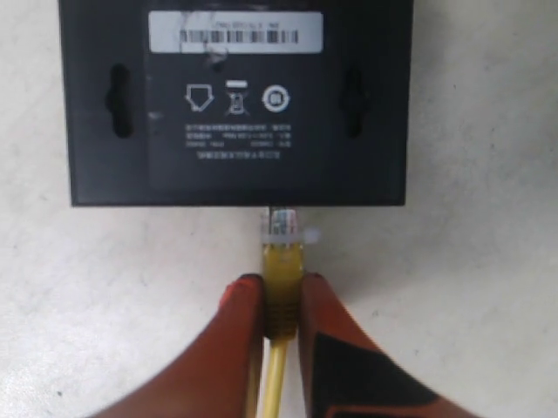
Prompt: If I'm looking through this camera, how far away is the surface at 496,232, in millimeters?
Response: approximately 137 mm

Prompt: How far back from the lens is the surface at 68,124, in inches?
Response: approximately 4.0 in

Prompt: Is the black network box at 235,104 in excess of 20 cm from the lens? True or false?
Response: false

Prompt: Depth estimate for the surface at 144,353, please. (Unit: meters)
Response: approximately 0.142 m

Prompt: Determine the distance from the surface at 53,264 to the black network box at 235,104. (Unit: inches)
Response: approximately 3.3 in

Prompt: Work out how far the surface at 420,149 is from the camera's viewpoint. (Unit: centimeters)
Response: approximately 13.4 cm

